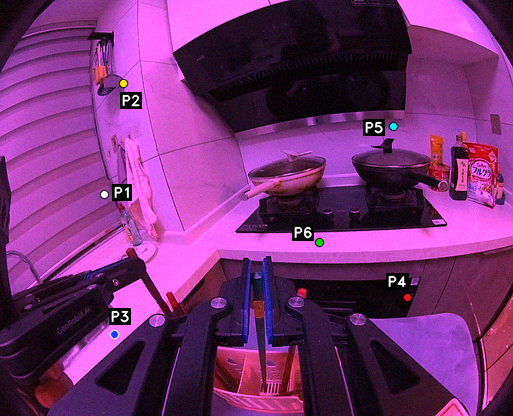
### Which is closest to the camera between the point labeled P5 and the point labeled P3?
The point labeled P3

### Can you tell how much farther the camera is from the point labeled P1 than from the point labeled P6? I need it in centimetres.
About 23.1 centimetres

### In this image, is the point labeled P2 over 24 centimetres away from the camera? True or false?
True

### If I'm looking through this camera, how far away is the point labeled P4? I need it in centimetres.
About 48.0 centimetres

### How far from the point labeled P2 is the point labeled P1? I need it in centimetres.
About 55.9 centimetres

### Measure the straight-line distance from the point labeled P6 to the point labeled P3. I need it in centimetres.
About 63.7 centimetres

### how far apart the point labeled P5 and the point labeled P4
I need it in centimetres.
About 78.2 centimetres

